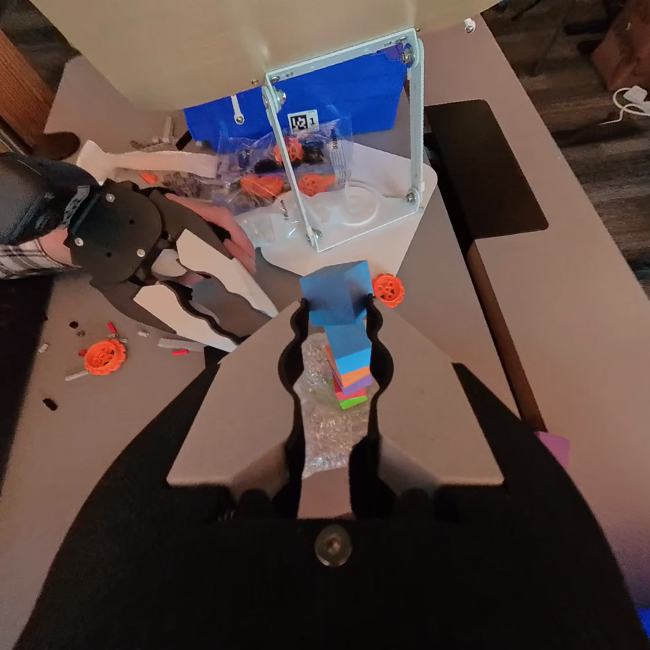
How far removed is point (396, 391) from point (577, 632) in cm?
5.1

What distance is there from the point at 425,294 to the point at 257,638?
34.1 centimetres

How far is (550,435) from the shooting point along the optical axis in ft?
0.84

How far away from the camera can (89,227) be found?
237 mm

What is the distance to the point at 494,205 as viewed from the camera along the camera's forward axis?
15.41 inches

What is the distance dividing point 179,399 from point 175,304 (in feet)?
0.62

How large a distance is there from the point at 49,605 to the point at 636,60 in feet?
7.66

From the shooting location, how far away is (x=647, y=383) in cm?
28.9

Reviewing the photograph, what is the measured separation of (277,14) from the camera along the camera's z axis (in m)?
0.18

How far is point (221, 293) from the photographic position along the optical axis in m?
0.37

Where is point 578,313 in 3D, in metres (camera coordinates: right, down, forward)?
(0.275, -0.011, 0.323)

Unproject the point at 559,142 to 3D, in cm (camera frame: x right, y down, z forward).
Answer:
(109.6, -84.3, 140.9)

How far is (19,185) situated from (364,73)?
0.38 metres

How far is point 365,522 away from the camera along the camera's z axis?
0.168 ft

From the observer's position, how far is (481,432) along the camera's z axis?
0.232 ft

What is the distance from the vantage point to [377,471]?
0.246 ft

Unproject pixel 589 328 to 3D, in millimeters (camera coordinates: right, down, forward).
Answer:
(281, 5, 316)

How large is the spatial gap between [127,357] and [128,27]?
292 millimetres
